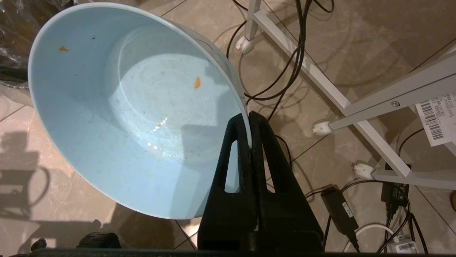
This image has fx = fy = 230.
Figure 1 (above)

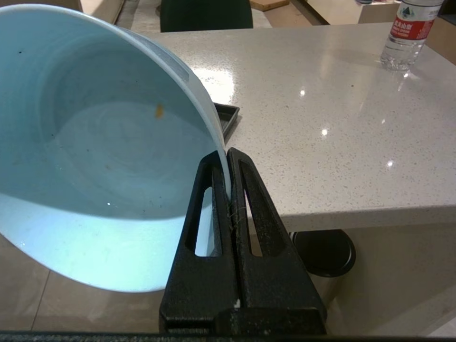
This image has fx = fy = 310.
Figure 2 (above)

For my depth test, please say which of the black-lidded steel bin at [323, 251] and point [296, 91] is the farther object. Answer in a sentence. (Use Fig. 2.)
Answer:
The black-lidded steel bin at [323, 251] sits farther back.
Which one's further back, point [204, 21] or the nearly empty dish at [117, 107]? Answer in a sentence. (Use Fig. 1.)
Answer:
That would be point [204, 21].
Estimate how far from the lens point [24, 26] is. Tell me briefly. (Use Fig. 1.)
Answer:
Looks like 0.444 meters.
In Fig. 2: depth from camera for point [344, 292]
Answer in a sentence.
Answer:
The camera is 1.090 meters from point [344, 292].
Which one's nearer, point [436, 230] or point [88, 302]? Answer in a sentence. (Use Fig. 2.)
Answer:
The closer one is point [436, 230].
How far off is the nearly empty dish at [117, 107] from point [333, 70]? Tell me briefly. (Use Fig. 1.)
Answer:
Approximately 0.689 meters.
